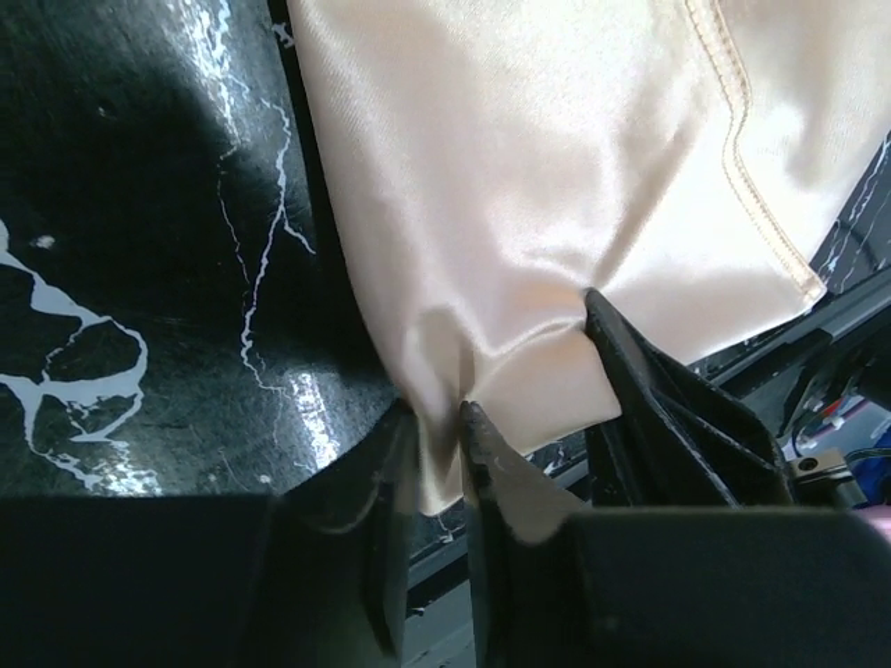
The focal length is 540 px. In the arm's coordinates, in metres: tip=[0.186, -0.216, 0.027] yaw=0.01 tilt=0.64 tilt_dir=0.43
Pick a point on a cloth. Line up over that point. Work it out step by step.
Cloth: pixel (663, 153)
Going straight down, the gripper lands at: (438, 407)
Error right in the image ≈ 0.092 m
Error up in the image ≈ 0.052 m
Image right, in the arm's axes = (cos(yaw), sin(yaw)) = (cos(0.01), sin(0.01)) = (1.000, 0.010)
Image up, in the arm's axes = (-sin(yaw), cos(yaw)) = (-0.010, 1.000)
Move = error right * image right + error up * image up = 0.092 * (1.000, 0.010) + 0.052 * (-0.010, 1.000) = (0.091, 0.053) m
Goal = tip + move = (0.186, -0.216) + (0.091, 0.053) = (0.277, -0.163) m
Length of the move = sqrt(0.091^2 + 0.053^2) = 0.105 m
Lined up already (within 0.02 m)? 0.105 >= 0.02, so no
